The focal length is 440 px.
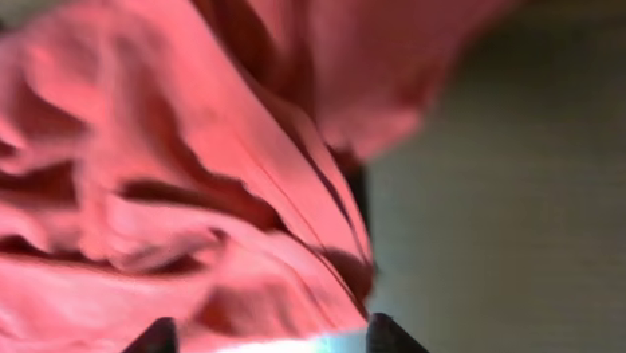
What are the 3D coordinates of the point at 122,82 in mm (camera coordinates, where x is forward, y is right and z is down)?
(130, -59, -29)

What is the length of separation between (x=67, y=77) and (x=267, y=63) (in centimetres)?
6.7

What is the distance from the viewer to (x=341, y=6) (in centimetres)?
13.7

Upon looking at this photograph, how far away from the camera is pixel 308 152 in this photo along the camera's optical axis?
139mm

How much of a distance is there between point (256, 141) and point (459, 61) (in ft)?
0.257

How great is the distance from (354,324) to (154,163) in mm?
98

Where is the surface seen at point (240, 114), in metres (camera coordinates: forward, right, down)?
(0.133, -0.022, -0.019)

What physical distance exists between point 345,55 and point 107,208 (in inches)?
3.51

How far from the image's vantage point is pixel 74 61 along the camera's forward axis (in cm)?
13.8

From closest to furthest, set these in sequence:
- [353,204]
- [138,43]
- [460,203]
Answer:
[138,43] → [353,204] → [460,203]

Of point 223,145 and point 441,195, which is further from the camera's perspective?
point 441,195

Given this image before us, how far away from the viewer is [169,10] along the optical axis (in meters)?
0.128

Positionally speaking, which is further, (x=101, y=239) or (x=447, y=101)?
(x=447, y=101)

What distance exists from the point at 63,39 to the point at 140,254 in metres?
0.077

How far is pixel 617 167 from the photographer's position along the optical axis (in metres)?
0.167

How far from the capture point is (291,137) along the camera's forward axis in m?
0.137

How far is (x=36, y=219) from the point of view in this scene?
13.3 centimetres

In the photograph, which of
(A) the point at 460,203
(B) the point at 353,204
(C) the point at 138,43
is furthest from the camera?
(A) the point at 460,203

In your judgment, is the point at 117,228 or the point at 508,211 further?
the point at 508,211

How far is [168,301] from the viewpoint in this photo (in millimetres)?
149

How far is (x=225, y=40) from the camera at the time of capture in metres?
0.135

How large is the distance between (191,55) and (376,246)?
0.333 ft

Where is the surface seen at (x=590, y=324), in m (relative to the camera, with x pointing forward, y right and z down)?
(0.184, 0.111, 0.060)
